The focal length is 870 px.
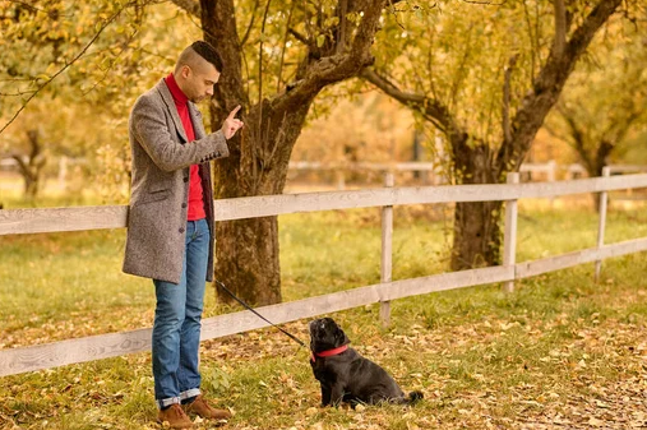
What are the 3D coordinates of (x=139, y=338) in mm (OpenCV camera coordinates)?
(-1197, 806, 5662)

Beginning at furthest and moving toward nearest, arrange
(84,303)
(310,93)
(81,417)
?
(84,303)
(310,93)
(81,417)

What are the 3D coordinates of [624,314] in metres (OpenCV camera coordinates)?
(2.89, 0.96, 8.45)

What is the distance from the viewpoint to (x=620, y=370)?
666 centimetres

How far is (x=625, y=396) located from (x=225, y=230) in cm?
377

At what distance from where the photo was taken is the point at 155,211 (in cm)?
503

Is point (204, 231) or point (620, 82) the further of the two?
point (620, 82)

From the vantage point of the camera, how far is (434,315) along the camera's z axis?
27.4 feet

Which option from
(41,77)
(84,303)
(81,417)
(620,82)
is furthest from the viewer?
(620,82)

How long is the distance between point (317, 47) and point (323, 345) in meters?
3.66

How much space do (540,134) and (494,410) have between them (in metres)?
25.9

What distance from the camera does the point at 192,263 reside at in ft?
17.6

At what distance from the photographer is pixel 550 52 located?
35.5 ft

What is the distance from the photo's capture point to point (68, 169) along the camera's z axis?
998 inches

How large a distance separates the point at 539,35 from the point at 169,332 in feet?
25.1

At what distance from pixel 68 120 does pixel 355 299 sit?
15.1 metres

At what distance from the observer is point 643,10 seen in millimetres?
12518

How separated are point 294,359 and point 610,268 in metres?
6.07

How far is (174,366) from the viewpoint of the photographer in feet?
17.2

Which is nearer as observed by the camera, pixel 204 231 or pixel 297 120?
pixel 204 231

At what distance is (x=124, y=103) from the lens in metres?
11.8

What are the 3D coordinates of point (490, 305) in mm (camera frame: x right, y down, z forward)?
(1703, 924, 8937)
